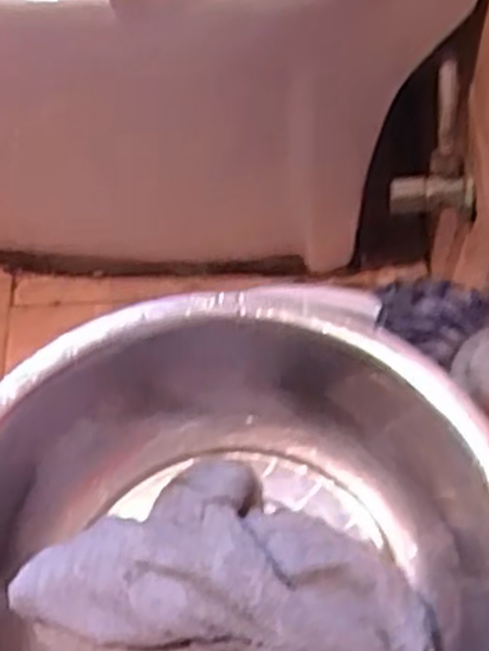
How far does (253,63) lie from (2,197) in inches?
11.88

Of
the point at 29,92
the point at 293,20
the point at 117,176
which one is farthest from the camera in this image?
the point at 117,176

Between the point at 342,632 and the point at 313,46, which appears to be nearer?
the point at 342,632

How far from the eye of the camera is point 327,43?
0.675 m

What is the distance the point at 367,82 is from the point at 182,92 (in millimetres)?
144

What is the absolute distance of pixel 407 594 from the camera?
0.420m

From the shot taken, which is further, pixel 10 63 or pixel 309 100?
pixel 309 100

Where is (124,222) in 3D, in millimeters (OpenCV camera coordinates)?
(-120, -102, 943)

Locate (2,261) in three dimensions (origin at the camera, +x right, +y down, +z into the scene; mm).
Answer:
(-259, -67, 1008)

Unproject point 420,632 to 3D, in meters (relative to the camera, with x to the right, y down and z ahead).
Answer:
(0.080, 0.140, 0.410)

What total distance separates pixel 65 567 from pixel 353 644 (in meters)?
0.133

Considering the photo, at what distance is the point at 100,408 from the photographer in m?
0.480

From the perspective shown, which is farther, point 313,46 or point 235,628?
point 313,46

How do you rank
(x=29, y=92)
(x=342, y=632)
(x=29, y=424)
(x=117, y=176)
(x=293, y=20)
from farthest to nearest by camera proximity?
(x=117, y=176) > (x=29, y=92) > (x=293, y=20) > (x=29, y=424) > (x=342, y=632)

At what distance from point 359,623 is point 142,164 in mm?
543

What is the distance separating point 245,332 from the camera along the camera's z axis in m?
0.473

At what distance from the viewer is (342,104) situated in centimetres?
76.7

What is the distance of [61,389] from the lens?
18.31 inches

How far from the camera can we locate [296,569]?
16.63 inches

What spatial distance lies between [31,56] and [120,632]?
425 mm

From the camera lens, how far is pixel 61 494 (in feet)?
1.619

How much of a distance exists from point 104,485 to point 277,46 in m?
0.350

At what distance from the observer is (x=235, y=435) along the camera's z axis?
1.648 ft
